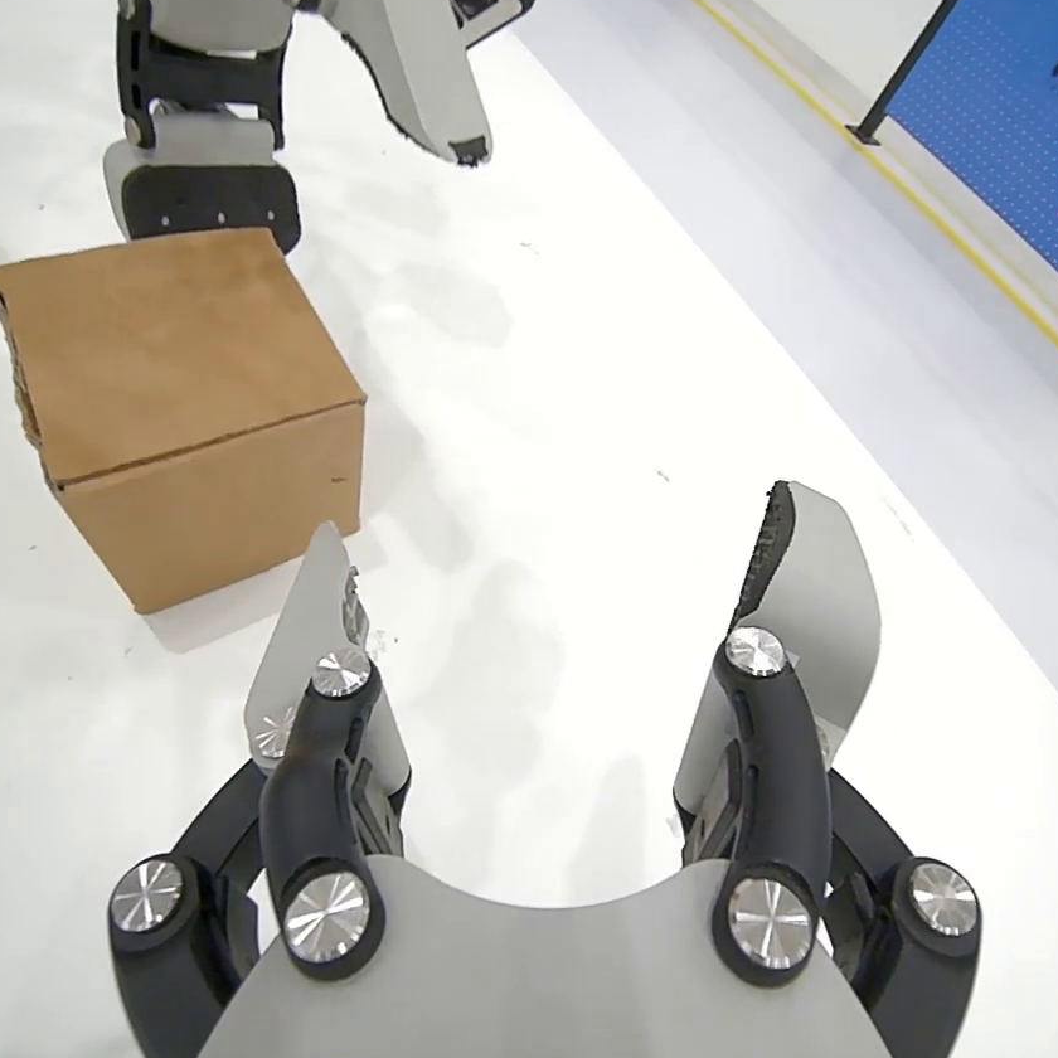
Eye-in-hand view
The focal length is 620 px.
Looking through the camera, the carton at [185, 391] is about 16.3 cm away.
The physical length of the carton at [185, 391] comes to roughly 10.9 cm.
